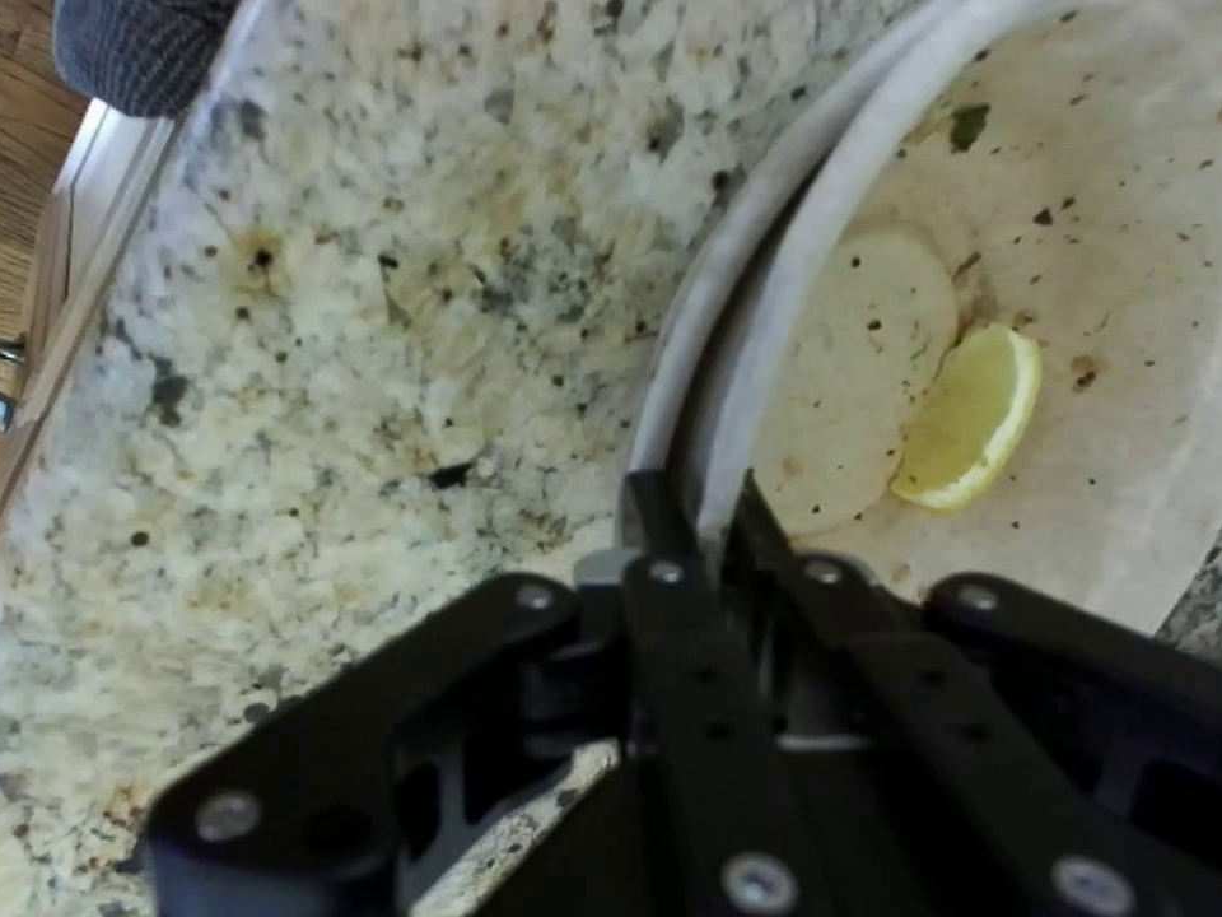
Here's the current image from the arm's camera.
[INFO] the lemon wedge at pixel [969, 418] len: 5.4 cm.
